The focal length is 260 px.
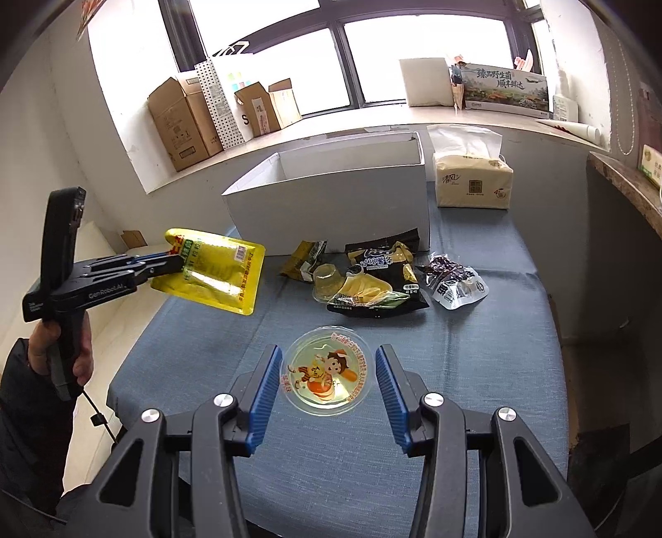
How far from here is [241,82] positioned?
0.73 meters

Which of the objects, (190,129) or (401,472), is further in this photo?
(190,129)

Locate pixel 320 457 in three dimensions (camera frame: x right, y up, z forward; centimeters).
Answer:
(-0.5, -14.0, 17.4)

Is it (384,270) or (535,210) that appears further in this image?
(535,210)

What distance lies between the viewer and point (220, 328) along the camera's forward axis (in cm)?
31.3

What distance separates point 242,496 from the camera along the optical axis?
0.510 ft

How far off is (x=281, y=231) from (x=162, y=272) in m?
0.19

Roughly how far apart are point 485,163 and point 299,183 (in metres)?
0.30

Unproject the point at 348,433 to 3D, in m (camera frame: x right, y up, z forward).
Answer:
(0.018, -0.121, 0.185)

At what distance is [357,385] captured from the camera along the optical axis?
123 mm

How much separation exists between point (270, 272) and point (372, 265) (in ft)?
0.55

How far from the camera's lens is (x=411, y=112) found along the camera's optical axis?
548 mm

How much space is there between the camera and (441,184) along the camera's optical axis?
14.21 inches

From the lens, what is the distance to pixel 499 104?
0.48 m

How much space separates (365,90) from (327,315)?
1006 mm

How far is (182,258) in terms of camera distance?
0.803 ft

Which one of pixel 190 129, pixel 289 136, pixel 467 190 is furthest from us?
pixel 190 129

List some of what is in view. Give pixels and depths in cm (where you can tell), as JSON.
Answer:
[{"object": "black chip bag", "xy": [380, 277], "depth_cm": 26.8}, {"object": "clear jelly cup", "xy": [325, 375]}, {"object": "box", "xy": [331, 207], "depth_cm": 31.2}, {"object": "blue cloth", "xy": [476, 373], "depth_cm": 18.9}, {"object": "dark clear-ended packet", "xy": [455, 282]}, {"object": "dark yellow packet", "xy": [304, 259], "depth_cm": 32.1}]
